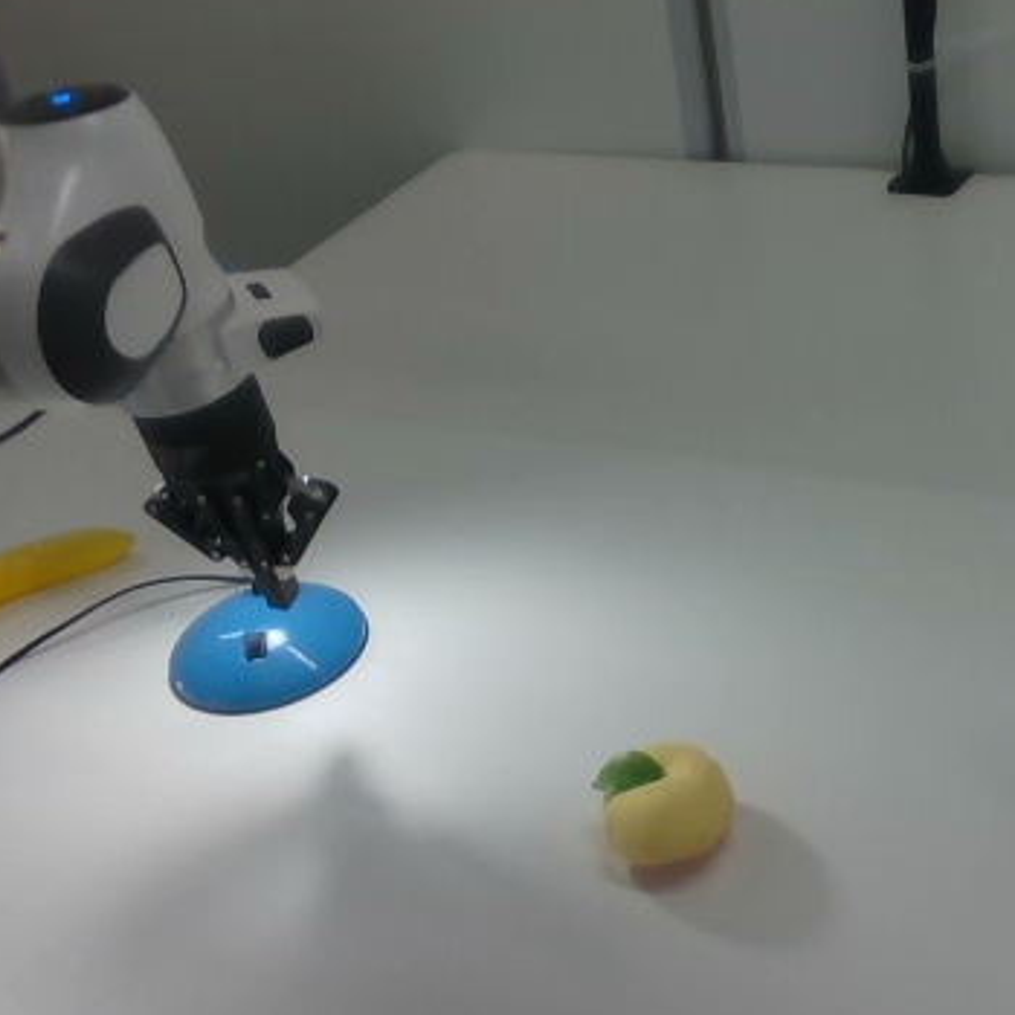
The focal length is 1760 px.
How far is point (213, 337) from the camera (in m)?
1.001
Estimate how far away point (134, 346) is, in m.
0.906
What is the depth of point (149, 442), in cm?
104.3
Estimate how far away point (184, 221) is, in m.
0.967
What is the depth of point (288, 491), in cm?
108.4
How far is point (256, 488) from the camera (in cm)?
108.0
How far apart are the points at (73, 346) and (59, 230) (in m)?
0.061
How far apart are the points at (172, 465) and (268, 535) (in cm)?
8.6
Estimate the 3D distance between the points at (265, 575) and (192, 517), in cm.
5.8
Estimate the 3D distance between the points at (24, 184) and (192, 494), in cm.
24.4
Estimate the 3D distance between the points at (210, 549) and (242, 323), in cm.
18.3
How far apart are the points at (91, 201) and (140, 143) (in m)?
0.050
